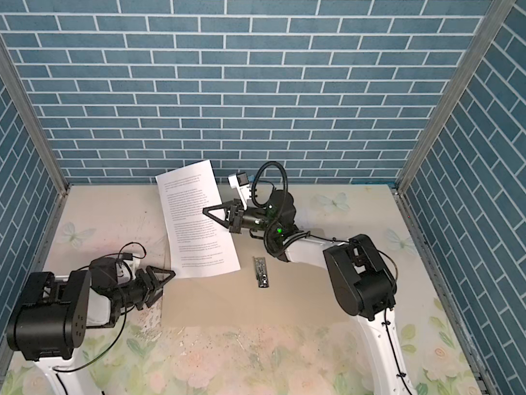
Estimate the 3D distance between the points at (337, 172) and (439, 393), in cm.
71.4
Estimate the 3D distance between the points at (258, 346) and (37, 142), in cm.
89.8
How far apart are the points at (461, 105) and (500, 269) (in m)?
0.459
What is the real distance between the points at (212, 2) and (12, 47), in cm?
52.6
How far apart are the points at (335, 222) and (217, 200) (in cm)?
45.4
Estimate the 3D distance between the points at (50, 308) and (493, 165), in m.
1.007
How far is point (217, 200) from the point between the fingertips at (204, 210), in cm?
4.3
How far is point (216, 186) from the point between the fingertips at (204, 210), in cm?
7.1
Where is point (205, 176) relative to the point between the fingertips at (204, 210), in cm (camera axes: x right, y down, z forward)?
0.4, -8.4, -1.8
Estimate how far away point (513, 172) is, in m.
0.811
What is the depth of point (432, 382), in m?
0.836
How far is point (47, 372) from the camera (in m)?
0.554
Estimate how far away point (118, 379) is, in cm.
83.8
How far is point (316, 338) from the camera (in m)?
0.898
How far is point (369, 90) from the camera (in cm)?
101.0
